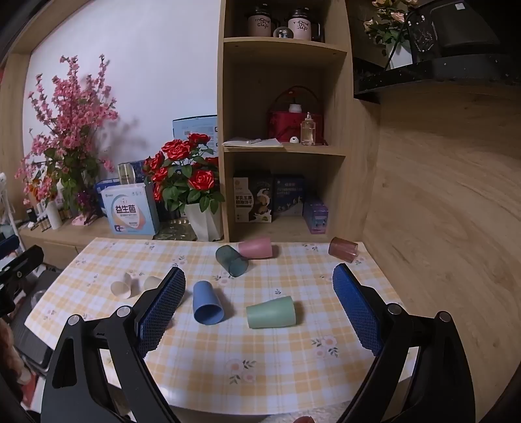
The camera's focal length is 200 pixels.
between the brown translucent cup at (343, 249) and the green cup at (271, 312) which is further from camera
The brown translucent cup.

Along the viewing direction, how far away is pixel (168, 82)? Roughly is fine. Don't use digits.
Eight hundred eight millimetres.

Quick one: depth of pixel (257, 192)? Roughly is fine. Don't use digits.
Nine hundred two millimetres.

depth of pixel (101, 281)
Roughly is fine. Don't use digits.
Five hundred seven millimetres.

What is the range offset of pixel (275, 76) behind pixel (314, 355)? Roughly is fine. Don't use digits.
Four hundred thirty-five millimetres.

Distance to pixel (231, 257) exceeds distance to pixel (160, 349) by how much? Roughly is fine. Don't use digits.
Two hundred forty-two millimetres.

